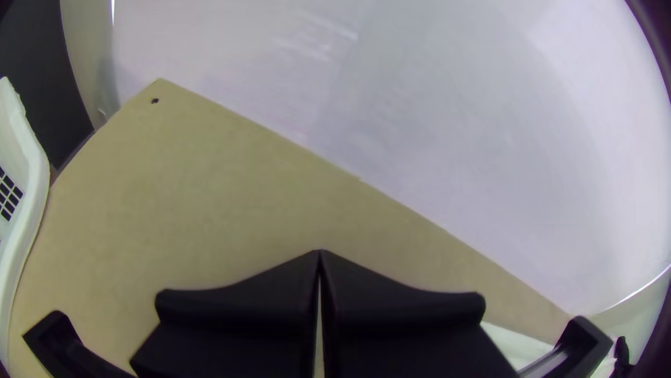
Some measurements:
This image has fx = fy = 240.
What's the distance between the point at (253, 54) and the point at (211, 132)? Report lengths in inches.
6.0 inches
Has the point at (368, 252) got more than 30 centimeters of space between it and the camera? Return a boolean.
false
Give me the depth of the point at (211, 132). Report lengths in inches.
6.2 inches
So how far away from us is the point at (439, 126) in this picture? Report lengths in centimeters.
23.6 centimeters
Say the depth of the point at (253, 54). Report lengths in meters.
0.248 meters
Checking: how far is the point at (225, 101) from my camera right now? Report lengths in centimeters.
31.6 centimeters
